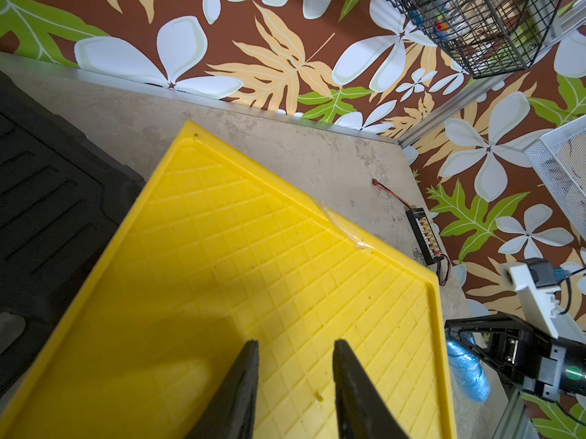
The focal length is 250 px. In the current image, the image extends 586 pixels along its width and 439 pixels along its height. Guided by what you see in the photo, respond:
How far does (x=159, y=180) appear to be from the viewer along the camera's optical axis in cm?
10.0

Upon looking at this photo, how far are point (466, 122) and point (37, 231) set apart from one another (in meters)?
0.912

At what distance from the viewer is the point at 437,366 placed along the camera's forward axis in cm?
15.3

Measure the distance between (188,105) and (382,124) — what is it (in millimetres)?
548

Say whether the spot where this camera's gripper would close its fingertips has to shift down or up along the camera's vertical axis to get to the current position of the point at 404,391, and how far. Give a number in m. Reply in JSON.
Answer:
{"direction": "down", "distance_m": 0.039}

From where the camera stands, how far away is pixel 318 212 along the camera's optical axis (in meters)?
0.141

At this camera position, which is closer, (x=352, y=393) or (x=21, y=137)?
(x=352, y=393)

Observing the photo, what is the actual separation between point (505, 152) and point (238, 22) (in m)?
0.713

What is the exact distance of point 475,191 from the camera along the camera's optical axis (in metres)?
0.698

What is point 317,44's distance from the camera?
1.347 ft

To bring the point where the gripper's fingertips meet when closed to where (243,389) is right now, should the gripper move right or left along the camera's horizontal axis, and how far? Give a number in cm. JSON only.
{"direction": "left", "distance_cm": 1.7}

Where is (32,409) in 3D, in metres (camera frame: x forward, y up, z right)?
(0.063, -0.044, -0.064)

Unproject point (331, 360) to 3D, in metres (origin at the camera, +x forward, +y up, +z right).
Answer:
(0.111, -0.059, 0.017)

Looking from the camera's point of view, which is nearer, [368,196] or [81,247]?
[81,247]

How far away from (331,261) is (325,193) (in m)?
0.371

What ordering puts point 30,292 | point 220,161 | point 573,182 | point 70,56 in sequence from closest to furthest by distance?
1. point 220,161
2. point 30,292
3. point 70,56
4. point 573,182

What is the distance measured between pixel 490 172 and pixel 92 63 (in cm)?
89.0

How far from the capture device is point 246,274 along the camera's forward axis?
108 mm

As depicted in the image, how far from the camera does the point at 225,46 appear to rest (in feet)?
1.214

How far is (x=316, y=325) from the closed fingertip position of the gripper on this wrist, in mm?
22

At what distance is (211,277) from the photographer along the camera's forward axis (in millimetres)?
99

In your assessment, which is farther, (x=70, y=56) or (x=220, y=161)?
(x=70, y=56)

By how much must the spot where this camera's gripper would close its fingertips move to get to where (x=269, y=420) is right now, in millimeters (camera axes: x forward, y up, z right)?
(-7, -18, -11)

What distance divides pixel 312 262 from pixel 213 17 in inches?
14.12

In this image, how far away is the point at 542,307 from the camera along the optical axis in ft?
0.976

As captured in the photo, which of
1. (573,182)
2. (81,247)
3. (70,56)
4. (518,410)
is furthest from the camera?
(518,410)

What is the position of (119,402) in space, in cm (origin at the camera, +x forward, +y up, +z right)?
(7.1, -4.8, -4.9)
